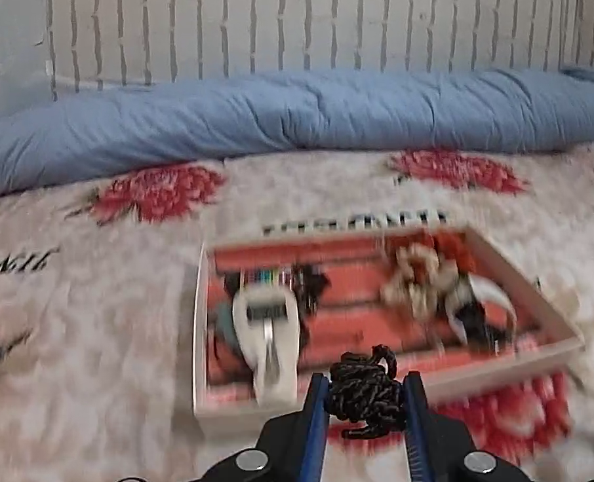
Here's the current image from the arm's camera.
- What's the range from the camera to the rolled-up blue quilt @ (299, 125)? Reply in plain English.
- In this image, the depth of the rolled-up blue quilt @ (299, 125) is roughly 0.822 m.
- Nearer to camera: the spot at pixel (283, 67), or the white watch @ (267, 328)? Reply in plain English.
- Of the two, the spot at pixel (283, 67) and the white watch @ (267, 328), the one nearest the camera is the white watch @ (267, 328).
- Looking at this photo, what's the depth of the spot at pixel (459, 117)? Reply in plain English.
- From where the picture was taken, the spot at pixel (459, 117) is about 0.845 m away.
- I'd like to know which is nearer the camera: the bed @ (37, 459) or the brick-pattern wall @ (299, 0). Reply in plain English.
- Weighing the bed @ (37, 459) against the brick-pattern wall @ (299, 0) for camera distance, the nearer is the bed.
